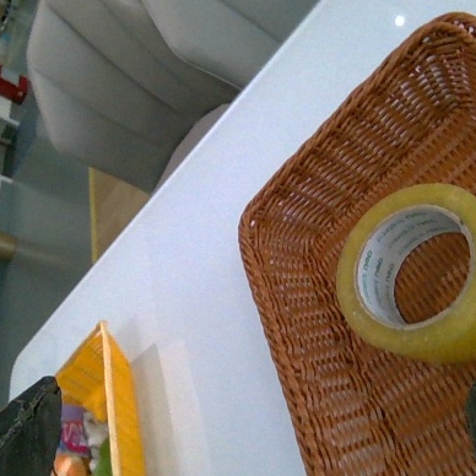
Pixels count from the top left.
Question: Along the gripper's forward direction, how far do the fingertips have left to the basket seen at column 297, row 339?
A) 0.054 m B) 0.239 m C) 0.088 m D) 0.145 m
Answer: B)

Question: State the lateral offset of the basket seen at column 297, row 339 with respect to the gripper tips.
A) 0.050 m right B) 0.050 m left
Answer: A)

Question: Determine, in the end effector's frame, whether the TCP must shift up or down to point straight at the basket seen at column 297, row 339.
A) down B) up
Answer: A)

